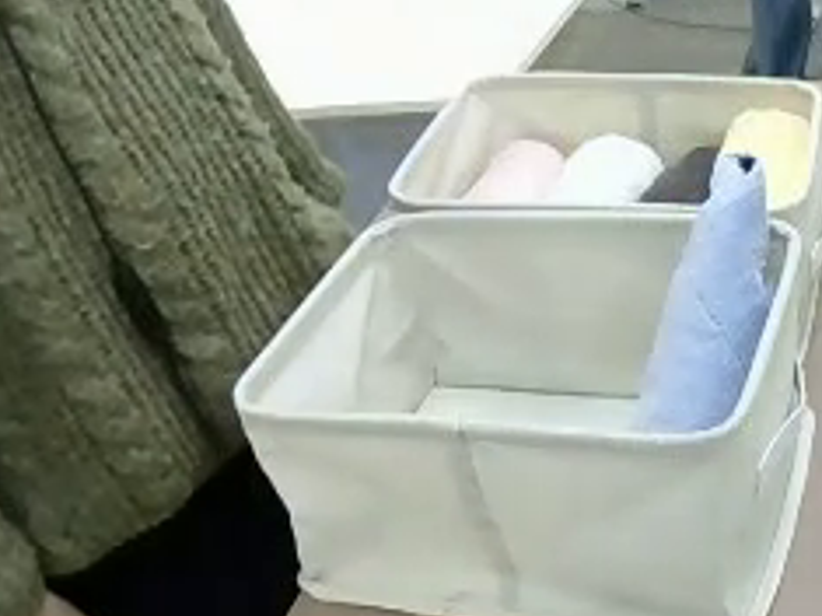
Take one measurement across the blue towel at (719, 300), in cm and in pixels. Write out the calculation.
True span ≈ 5.3 cm
Endpoints: (673, 287), (767, 315)
Span in pixels = √((767 − 673)² + (315 − 287)²) = 98 px
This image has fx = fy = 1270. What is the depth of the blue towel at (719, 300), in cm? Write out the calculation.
Distance = focal length × true span ÷ span in pixels = 1270 × 5.3 ÷ 98 = 68.7 cm
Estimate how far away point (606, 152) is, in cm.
97.3
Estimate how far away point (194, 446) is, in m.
0.754
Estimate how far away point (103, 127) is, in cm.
65.5
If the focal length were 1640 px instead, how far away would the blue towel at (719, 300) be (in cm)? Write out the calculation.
Distance = focal length × true span ÷ span in pixels = 1640 × 5.3 ÷ 98 = 88.7 cm
